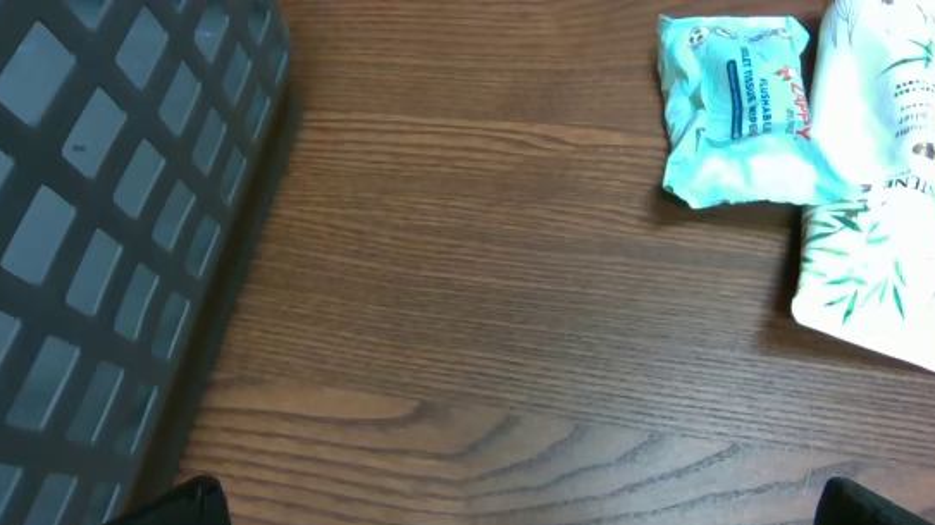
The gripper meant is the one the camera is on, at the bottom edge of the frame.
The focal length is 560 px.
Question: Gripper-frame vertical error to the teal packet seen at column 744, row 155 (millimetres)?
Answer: up 25

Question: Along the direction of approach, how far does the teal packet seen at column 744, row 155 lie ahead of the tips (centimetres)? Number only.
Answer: 18.4

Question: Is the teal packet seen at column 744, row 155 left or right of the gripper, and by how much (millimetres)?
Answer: right 104

